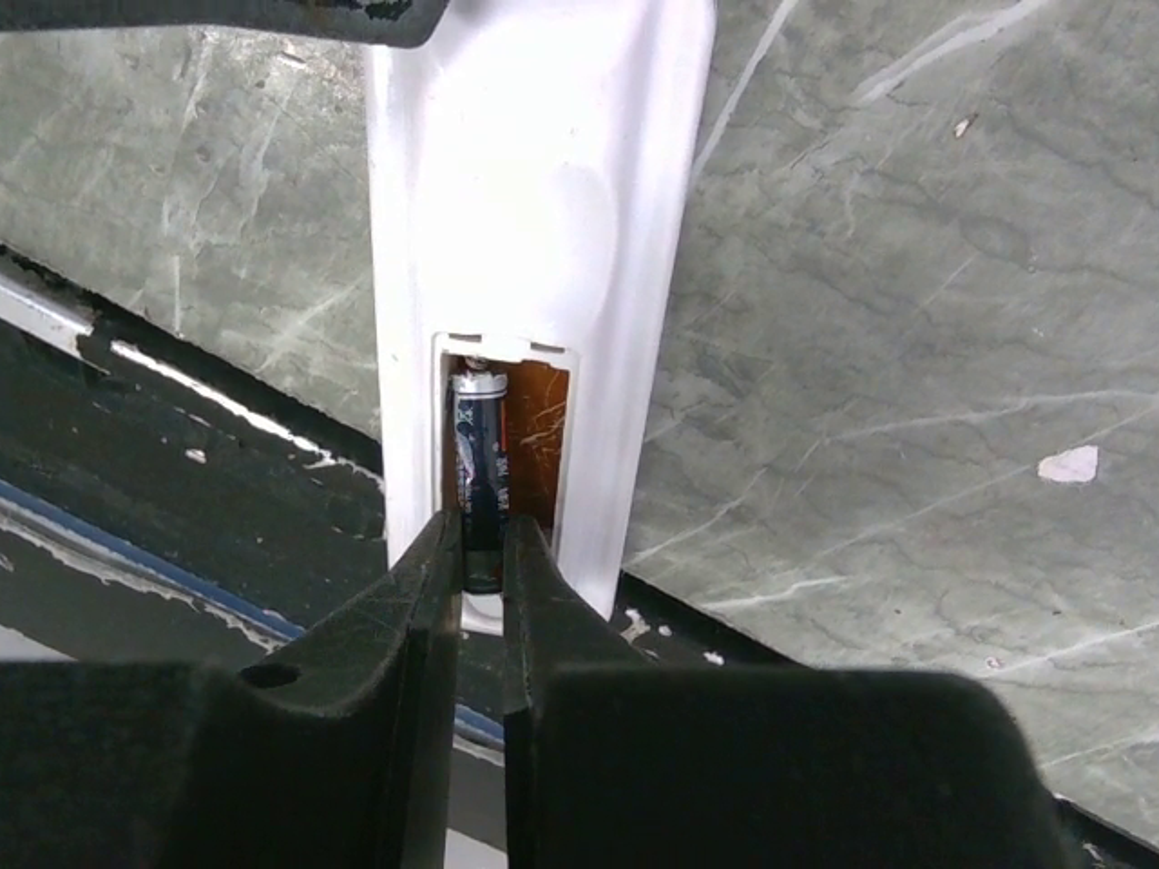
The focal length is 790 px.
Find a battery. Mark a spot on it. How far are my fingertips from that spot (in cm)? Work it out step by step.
Where the fingertips would meet: at (485, 529), depth ≈ 14.9 cm
Battery: at (477, 381), depth ≈ 12.9 cm
Forward = object depth - fingertip depth = 12.9 - 14.9 = -2.0 cm
Right of the fingertips ≈ -0.1 cm
Down from the fingertips ≈ -2.7 cm
Distance = √(forward² + right² + down²) = √((-2.0)² + (-0.1)² + (-2.7)²) = 3.4 cm
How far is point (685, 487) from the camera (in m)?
0.163
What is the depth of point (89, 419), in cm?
18.1
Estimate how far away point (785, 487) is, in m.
0.158
